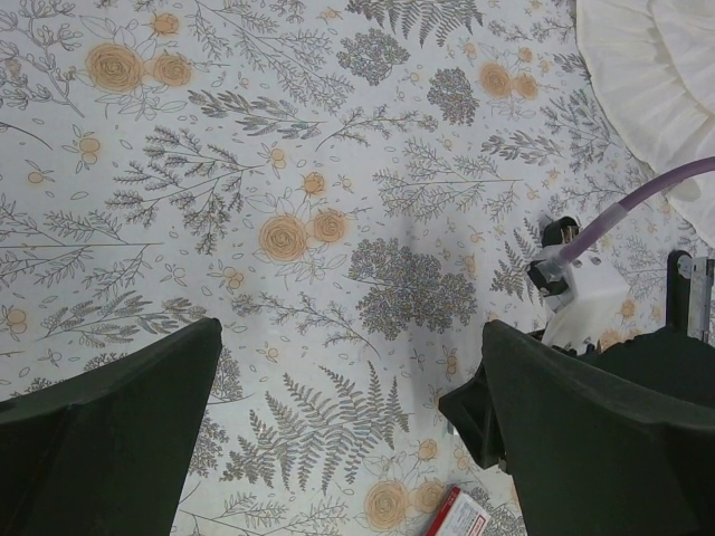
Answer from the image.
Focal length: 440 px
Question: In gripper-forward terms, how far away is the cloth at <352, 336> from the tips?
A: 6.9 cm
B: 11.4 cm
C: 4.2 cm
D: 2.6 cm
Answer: B

